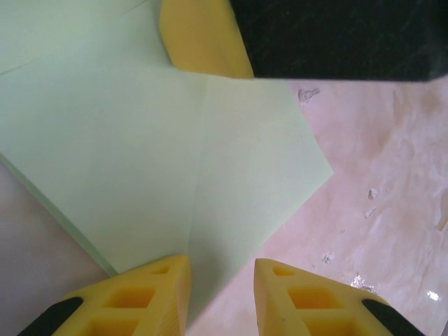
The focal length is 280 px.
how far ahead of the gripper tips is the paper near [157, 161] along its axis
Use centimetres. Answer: The approach-axis offset between the TCP and the paper near [157, 161] is 1.1 centimetres.
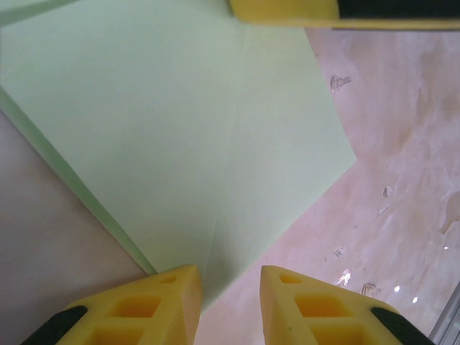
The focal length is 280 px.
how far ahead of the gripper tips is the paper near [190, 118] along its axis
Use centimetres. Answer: The approach-axis offset between the TCP and the paper near [190, 118] is 1.4 centimetres.
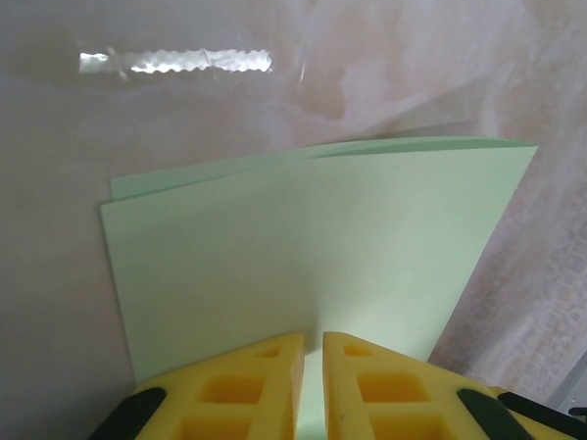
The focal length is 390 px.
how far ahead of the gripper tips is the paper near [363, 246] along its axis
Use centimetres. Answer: The approach-axis offset between the TCP and the paper near [363, 246] is 1.1 centimetres.
